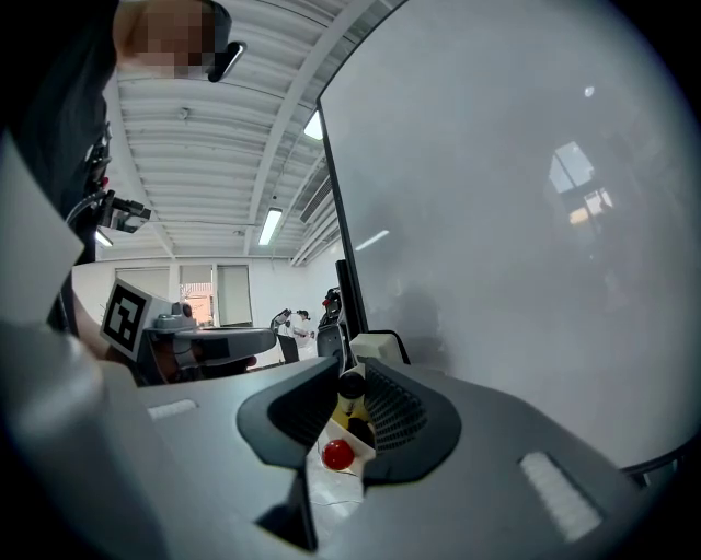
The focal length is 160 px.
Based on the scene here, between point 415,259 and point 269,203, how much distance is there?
267.5 centimetres

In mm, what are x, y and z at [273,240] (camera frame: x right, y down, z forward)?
(-1696, -812, 3275)

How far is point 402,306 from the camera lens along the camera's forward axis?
201mm

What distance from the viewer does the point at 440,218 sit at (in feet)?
0.51

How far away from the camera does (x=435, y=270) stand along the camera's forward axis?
166mm

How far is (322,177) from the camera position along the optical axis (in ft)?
6.42

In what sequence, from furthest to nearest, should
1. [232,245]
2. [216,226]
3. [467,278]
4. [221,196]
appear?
[232,245]
[216,226]
[221,196]
[467,278]

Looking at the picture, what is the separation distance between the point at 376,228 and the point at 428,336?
6.16 inches

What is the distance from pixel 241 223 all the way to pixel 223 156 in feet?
4.50

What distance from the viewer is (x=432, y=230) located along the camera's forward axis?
0.544 ft

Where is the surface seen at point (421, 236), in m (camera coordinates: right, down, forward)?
(0.076, -0.047, 0.177)

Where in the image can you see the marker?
(352, 387)

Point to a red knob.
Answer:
[337,454]

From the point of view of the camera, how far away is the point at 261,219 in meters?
2.53

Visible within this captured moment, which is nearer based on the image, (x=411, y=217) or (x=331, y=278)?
(x=411, y=217)

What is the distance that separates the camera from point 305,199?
91.67 inches

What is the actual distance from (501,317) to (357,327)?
19.3 centimetres

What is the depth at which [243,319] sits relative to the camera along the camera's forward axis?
3468 millimetres

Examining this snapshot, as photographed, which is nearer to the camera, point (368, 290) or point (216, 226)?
point (368, 290)
